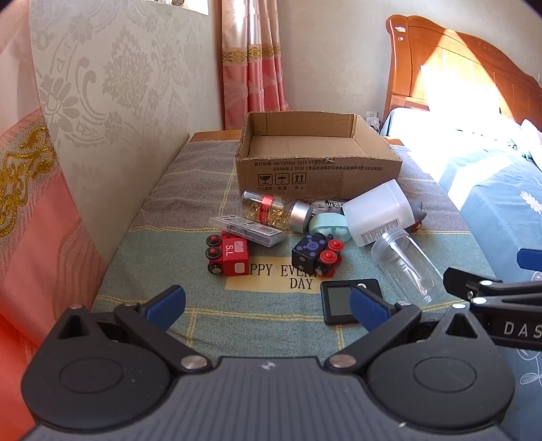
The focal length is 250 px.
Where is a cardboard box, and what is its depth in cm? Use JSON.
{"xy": [277, 166], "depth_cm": 34.3}
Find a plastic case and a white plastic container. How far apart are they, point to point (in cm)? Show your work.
Plastic case: at (268, 236), depth ≈ 28.9 cm
White plastic container: at (382, 209), depth ≈ 28.4 cm
Difference across the image ≈ 14.3 cm
Depth difference = 28.9 − 28.4 = 0.5 cm
Total distance = √(difference across the image² + depth difference²) = √(14.3² + 0.5²) = 14.3 cm
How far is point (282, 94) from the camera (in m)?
1.160
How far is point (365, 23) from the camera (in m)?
1.065
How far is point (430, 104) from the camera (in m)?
1.135
